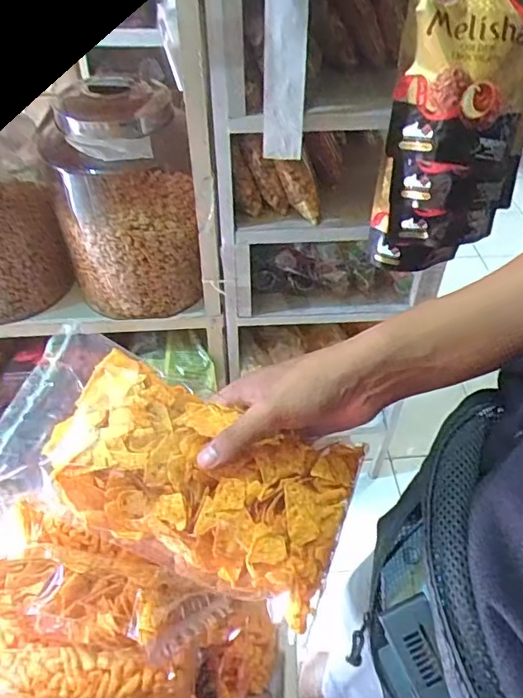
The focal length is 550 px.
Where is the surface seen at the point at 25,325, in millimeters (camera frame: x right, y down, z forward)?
(-427, -43, 993)

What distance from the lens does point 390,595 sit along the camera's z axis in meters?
0.405

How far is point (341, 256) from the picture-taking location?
38.35 inches

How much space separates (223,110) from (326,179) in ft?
1.172

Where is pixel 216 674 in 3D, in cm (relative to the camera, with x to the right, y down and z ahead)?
(-5.1, 36.8, 62.0)

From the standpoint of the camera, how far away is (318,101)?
0.819 meters

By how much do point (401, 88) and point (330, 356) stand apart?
448mm

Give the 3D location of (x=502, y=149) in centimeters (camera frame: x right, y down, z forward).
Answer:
(30.1, -24.8, 68.3)

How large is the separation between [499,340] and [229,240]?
58.4 centimetres

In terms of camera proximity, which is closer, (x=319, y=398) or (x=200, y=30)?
(x=319, y=398)

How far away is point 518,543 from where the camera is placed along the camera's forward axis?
27.5 centimetres

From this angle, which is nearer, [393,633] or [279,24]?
[393,633]

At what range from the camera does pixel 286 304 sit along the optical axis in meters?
1.048

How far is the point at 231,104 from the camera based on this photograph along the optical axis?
738mm

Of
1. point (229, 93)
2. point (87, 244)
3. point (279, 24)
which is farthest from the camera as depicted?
point (87, 244)

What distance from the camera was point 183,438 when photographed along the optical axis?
374mm

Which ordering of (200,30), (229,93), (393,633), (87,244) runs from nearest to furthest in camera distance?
1. (393,633)
2. (200,30)
3. (229,93)
4. (87,244)

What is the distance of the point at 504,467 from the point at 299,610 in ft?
0.524

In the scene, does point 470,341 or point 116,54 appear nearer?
point 470,341

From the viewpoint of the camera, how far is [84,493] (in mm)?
370

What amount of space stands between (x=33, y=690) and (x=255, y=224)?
66.6cm

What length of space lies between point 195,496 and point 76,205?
2.085 feet

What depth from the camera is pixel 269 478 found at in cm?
36.9
